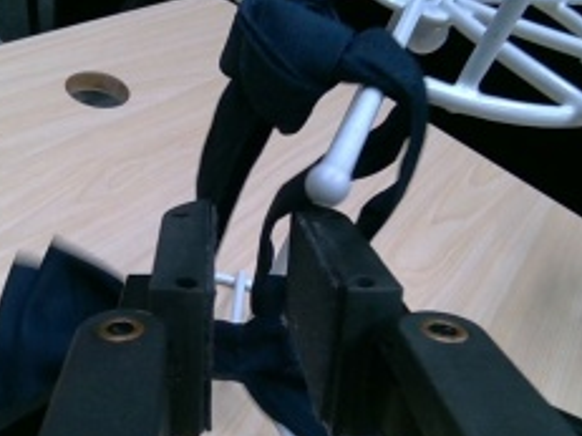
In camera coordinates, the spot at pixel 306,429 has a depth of 25.7 cm.
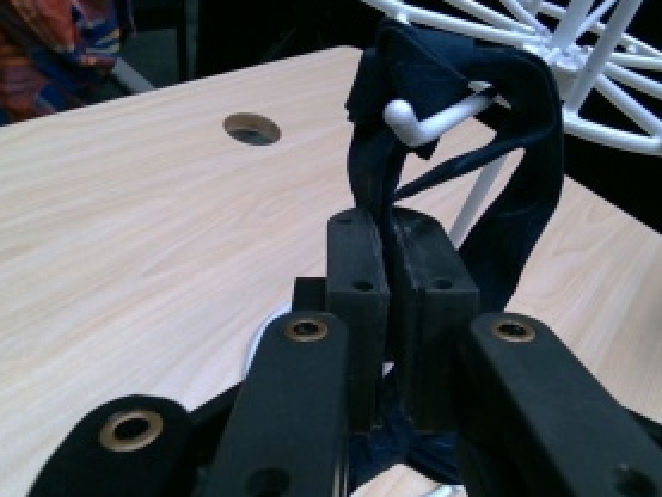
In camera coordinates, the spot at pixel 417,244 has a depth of 9.6 cm.
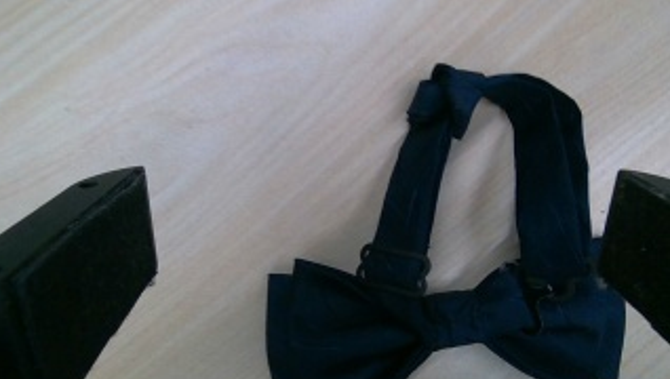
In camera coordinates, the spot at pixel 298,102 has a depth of 16.2 cm.
